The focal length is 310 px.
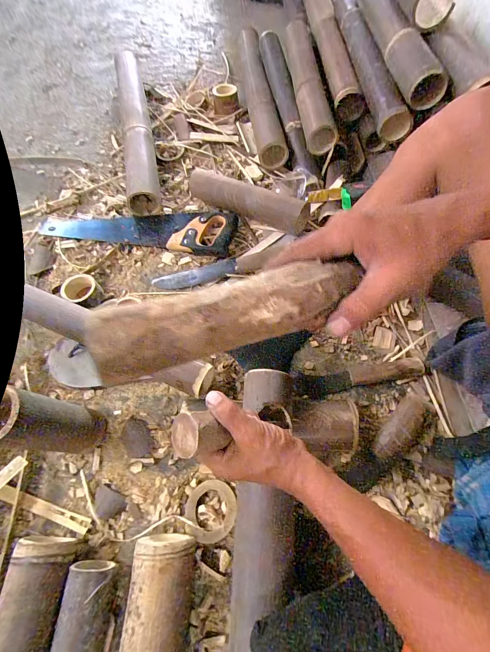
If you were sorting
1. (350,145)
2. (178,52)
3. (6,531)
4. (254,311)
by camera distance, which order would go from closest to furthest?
(254,311) → (6,531) → (350,145) → (178,52)

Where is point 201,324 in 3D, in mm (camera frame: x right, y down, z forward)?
(-27, -1, 192)

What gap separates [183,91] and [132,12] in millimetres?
485

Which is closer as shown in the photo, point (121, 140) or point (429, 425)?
point (429, 425)

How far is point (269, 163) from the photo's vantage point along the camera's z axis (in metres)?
0.750

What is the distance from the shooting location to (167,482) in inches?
19.30

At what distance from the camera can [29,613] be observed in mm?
379

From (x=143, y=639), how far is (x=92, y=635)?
8.9cm

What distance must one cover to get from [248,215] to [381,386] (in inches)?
17.65

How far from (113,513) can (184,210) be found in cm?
62.3

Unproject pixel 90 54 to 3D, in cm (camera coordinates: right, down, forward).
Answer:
(-51.0, -89.9, 100.0)

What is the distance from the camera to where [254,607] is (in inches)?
13.88

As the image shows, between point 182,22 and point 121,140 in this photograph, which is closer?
point 121,140

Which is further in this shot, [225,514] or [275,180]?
[275,180]

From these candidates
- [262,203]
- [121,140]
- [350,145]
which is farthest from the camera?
[121,140]

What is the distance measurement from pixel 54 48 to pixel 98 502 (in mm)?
1350

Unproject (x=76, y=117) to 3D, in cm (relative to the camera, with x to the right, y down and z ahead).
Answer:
(-49.0, -60.8, 87.9)

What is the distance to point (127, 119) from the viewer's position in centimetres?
74.5

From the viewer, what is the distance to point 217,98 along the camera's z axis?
85.0cm

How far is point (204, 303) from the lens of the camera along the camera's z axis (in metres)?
0.198

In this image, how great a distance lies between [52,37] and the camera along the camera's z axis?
39.54 inches

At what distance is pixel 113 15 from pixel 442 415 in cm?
158.1

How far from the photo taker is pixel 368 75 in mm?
659
